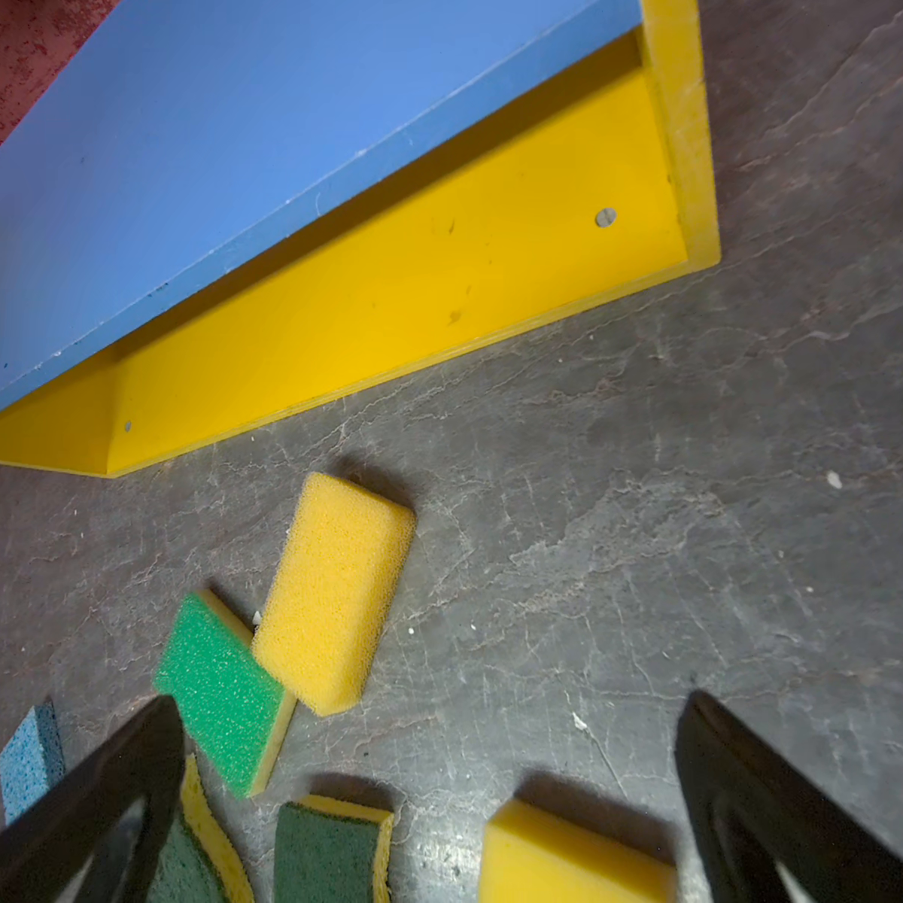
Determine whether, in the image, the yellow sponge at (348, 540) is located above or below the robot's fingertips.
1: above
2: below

1: above

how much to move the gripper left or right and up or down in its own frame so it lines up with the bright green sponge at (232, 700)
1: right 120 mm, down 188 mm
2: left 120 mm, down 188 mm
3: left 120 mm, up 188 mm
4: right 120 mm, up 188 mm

2: left 120 mm, down 188 mm

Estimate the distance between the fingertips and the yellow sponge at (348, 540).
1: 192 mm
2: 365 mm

1: 192 mm

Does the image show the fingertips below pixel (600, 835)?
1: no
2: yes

1: no

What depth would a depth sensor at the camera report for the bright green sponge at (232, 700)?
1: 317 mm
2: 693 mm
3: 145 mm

1: 317 mm

